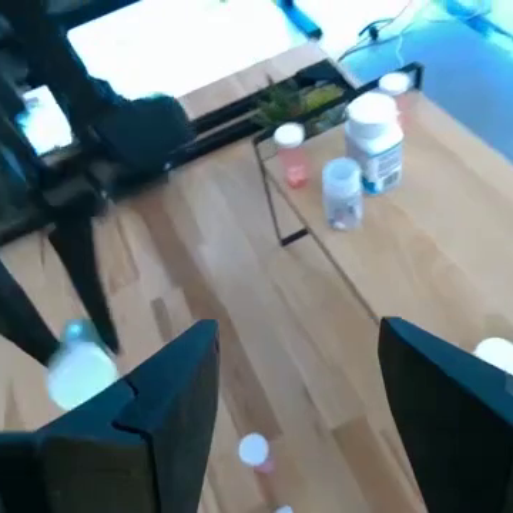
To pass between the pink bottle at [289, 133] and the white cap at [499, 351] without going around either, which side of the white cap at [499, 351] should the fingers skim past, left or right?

left

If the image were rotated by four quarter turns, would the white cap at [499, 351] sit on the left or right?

right

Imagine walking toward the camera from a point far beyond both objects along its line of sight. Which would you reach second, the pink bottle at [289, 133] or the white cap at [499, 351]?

the white cap

